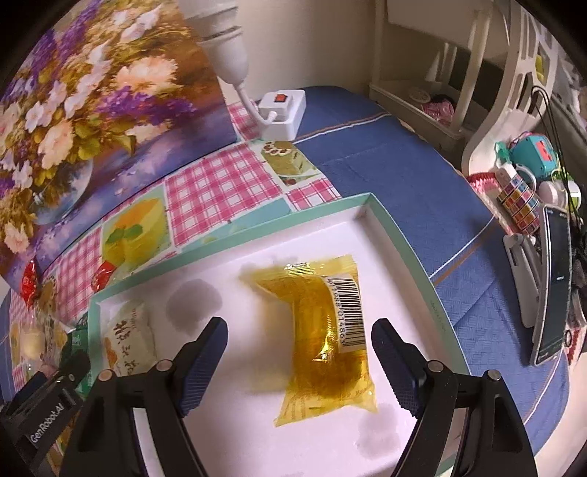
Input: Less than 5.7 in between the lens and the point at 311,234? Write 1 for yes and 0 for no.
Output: 0
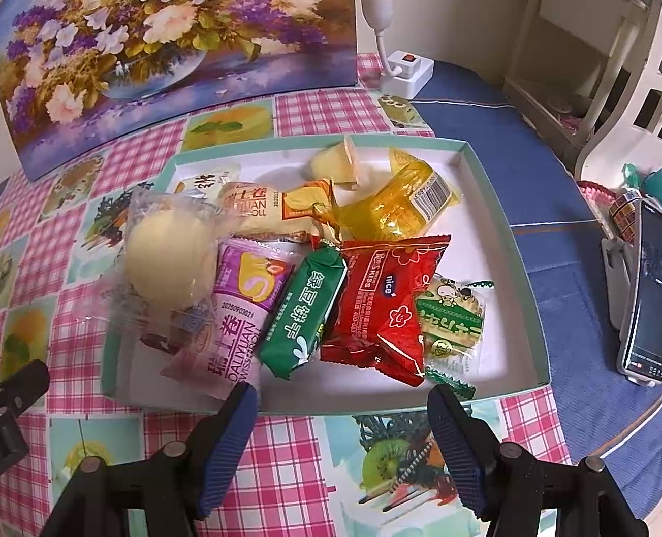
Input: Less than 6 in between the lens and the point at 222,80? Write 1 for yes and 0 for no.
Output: 0
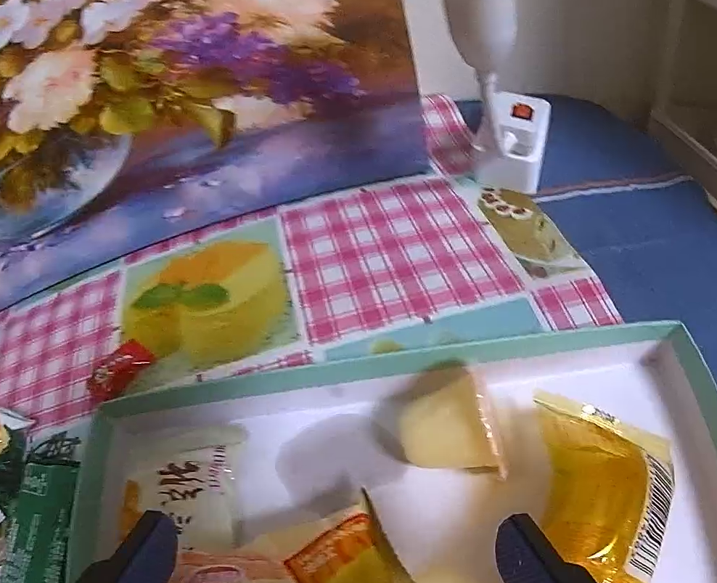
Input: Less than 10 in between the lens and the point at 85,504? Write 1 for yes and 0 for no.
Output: 1
